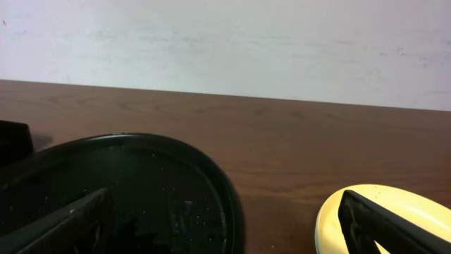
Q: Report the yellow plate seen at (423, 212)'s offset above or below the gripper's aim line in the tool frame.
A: Down: 118 mm.
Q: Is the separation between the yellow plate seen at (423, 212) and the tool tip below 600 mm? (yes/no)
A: Yes.
